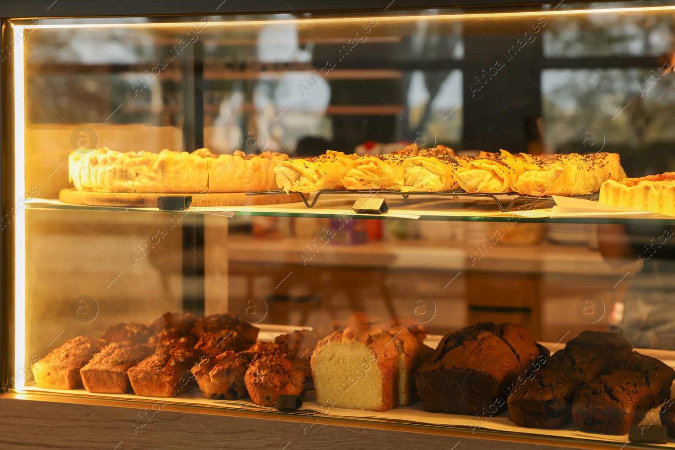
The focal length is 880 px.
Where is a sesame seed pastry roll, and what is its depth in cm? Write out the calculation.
Location: (312, 172)
Edge pixels: (276, 180), (357, 157)
Span in the image = sqrt((357 - 276)^2 + (180 - 157)^2) = 84 px
True span ≈ 9.6 cm
Distance = focal length * true span / span in the image = 880 * 9.6 / 84 = 100.6 cm
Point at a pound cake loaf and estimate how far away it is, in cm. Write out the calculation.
Location: (476, 369)
Edge pixels: (422, 399), (531, 339)
Span in the image = sqrt((531 - 422)^2 + (399 - 339)^2) = 124 px
True span ≈ 13.3 cm
Distance = focal length * true span / span in the image = 880 * 13.3 / 124 = 94.4 cm
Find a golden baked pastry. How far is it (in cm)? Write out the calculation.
Location: (171, 171)
Edge pixels: (68, 171), (273, 171)
Span in the image = 273 - 68 = 205 px
True span ≈ 24.0 cm
Distance = focal length * true span / span in the image = 880 * 24.0 / 205 = 103.0 cm
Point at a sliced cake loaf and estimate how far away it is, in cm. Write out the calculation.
Location: (356, 369)
Edge pixels: (311, 364), (398, 373)
Span in the image = sqrt((398 - 311)^2 + (373 - 364)^2) = 87 px
True span ≈ 9.6 cm
Distance = focal length * true span / span in the image = 880 * 9.6 / 87 = 97.1 cm
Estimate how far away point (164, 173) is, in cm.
102.8
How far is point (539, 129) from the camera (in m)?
1.07
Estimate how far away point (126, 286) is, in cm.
119.6
